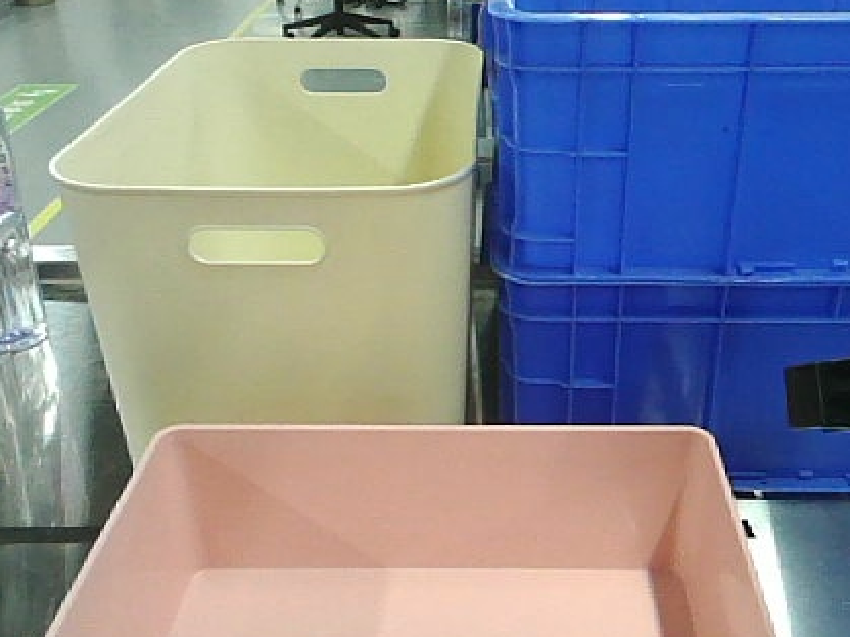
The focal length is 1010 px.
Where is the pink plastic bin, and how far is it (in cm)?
(440, 609), 58.9 cm
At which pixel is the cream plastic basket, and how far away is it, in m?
(260, 237), 0.947 m
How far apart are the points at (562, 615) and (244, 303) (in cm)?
26.3
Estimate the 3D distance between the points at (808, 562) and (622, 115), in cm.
30.5
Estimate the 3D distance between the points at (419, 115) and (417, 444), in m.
0.411
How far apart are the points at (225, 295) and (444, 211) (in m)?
0.139
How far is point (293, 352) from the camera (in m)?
0.615
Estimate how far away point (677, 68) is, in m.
0.562
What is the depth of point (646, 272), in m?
0.612
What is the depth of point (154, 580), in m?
0.545
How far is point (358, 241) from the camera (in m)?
0.581
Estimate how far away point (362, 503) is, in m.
0.601
